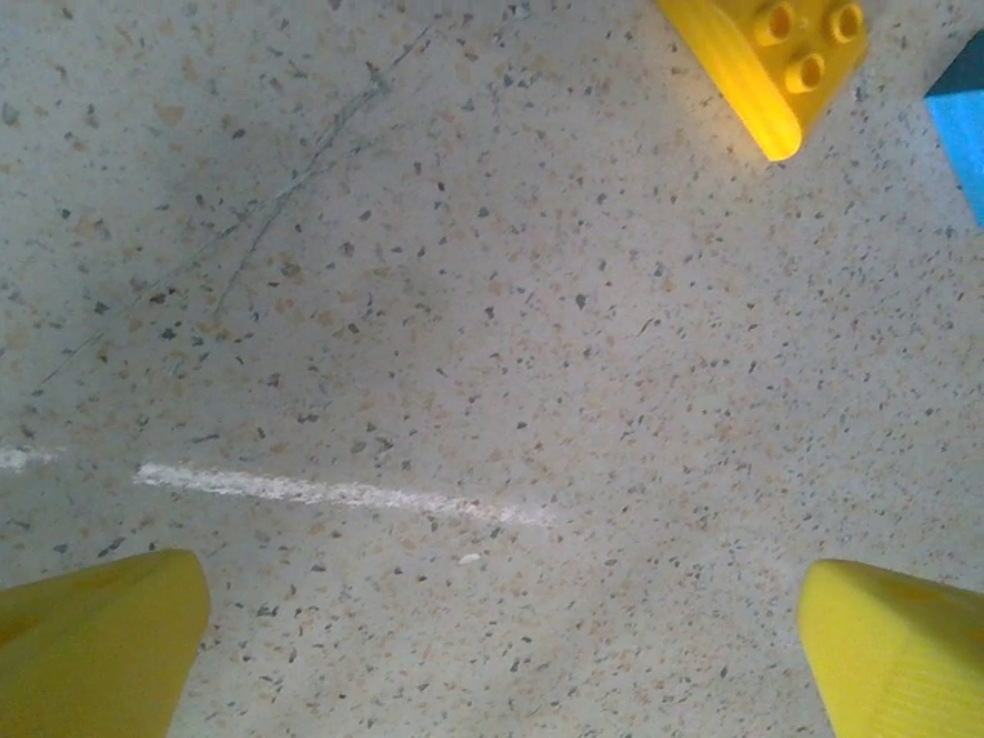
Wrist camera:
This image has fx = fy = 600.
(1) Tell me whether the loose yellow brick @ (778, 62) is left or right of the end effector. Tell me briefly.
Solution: Right.
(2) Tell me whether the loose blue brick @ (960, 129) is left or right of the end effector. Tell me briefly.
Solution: Right.
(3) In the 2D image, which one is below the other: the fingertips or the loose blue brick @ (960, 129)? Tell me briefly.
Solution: The fingertips appear below the loose blue brick @ (960, 129) in the 2D image.
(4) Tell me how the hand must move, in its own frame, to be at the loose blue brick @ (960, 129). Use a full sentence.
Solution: Move the gripper 153 mm right, 54 mm up and 148 mm forward.
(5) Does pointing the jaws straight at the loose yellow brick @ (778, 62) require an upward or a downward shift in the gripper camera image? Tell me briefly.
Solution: Head up to aim at the loose yellow brick @ (778, 62).
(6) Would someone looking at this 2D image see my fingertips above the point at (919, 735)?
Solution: Yes.
